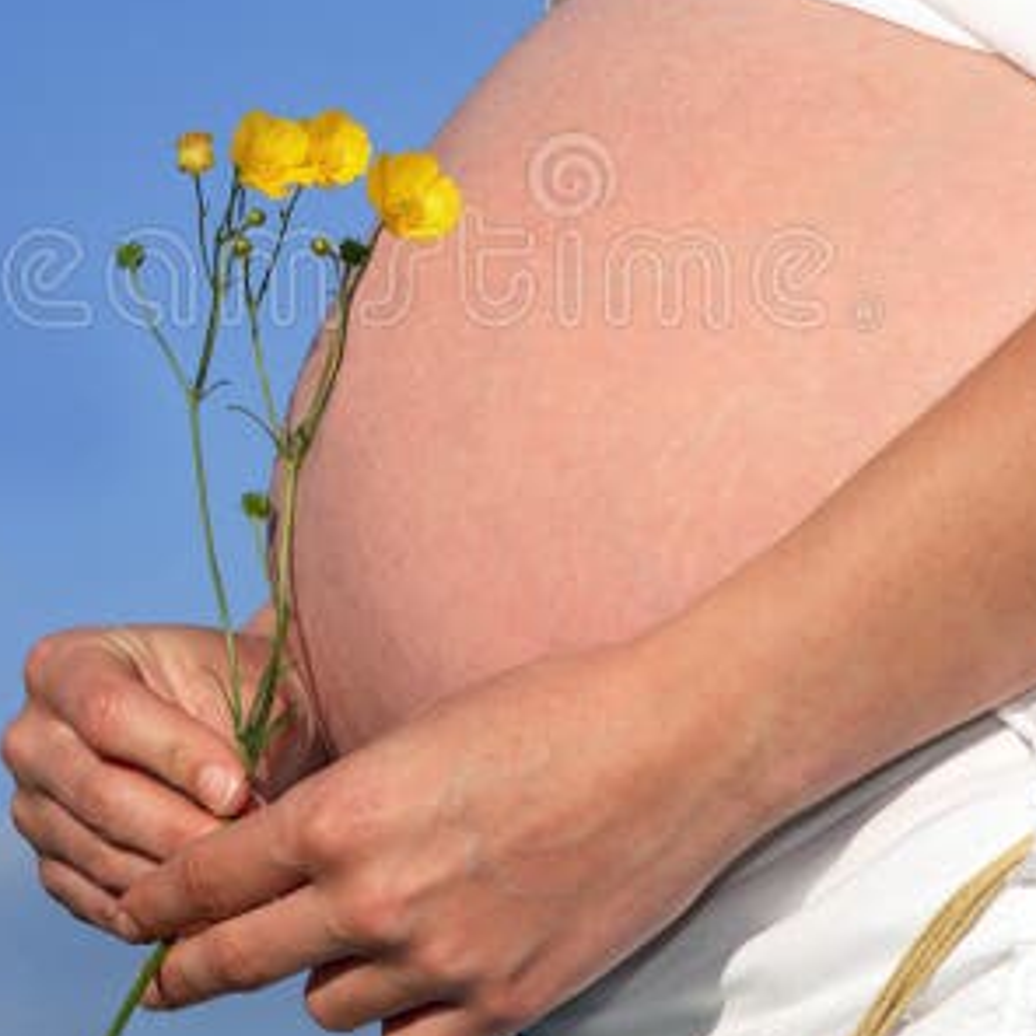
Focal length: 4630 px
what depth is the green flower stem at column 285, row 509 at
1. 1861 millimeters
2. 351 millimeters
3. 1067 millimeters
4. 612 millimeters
3
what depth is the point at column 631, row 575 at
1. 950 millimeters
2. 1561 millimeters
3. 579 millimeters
1
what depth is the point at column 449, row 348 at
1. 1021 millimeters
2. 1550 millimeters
1
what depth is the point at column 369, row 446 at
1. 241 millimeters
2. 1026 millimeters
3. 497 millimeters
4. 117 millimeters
2
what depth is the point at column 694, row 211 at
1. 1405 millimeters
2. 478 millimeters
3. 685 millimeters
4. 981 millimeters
4
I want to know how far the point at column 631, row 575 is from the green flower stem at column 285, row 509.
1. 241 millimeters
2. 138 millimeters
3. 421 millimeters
2
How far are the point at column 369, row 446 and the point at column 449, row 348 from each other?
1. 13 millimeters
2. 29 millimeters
2
